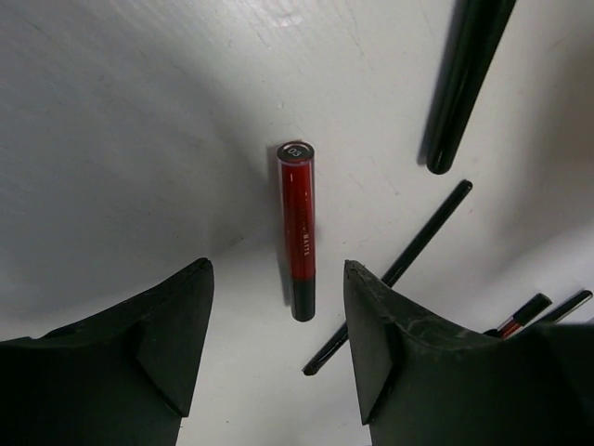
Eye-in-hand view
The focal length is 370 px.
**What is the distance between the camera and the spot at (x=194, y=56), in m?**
About 0.098 meters

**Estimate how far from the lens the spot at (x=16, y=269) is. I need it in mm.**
About 121 millimeters

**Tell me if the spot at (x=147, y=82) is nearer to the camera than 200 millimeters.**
Yep

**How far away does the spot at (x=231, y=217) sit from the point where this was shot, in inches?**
About 5.6 inches

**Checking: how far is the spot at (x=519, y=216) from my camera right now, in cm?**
About 23.5 centimeters

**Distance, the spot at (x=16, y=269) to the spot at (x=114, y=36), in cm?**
About 8.5 centimeters

